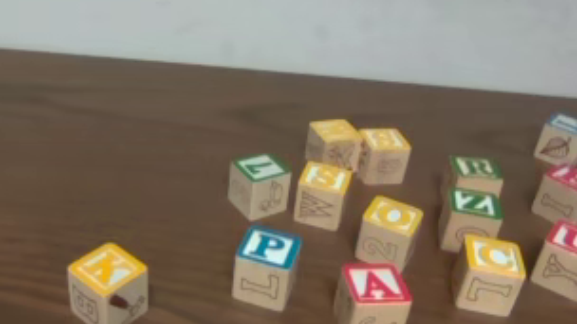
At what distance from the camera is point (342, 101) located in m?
0.574

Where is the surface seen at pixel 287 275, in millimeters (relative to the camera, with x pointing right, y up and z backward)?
(-2, -59, -321)

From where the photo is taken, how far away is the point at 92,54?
2.004 feet

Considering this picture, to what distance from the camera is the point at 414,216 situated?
0.374 metres

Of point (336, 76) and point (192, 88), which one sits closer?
point (192, 88)

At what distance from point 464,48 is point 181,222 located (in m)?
0.355

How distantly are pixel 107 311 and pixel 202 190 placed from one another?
147 mm

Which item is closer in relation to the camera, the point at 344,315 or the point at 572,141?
the point at 344,315

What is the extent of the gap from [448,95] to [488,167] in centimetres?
18.8

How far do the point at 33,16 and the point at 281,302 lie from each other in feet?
1.389

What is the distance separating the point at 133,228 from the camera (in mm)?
379

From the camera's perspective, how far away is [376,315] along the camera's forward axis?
0.313 metres

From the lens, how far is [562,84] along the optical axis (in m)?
0.635

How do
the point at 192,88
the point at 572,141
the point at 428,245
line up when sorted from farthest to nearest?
1. the point at 192,88
2. the point at 572,141
3. the point at 428,245

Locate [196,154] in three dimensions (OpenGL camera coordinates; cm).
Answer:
(-7.1, 0.6, -46.6)

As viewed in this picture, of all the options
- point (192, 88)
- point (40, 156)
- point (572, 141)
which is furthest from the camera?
point (192, 88)

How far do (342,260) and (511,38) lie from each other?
0.338 m

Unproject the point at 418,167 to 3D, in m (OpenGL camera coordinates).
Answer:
(0.097, -0.004, -0.487)

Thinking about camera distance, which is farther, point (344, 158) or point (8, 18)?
point (8, 18)

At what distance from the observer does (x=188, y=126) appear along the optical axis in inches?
19.82

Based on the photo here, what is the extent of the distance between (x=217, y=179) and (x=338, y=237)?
3.90 inches

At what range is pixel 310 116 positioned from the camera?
0.541m

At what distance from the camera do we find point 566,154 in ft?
1.659
